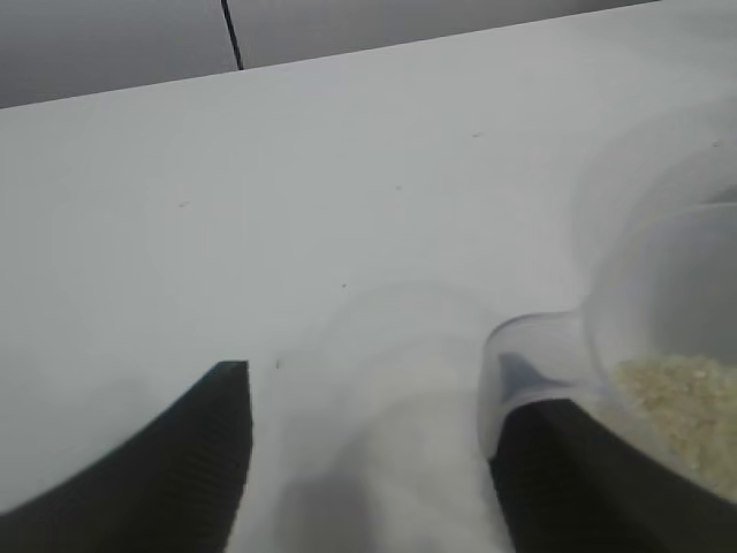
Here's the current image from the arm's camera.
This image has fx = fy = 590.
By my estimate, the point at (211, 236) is 0.26 m from the camera.
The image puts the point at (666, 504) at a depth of 0.07 m.
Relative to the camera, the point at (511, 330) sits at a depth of 0.21 m.
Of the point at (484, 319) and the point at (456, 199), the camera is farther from the point at (456, 199).
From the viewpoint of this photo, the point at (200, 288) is 0.24 m away.
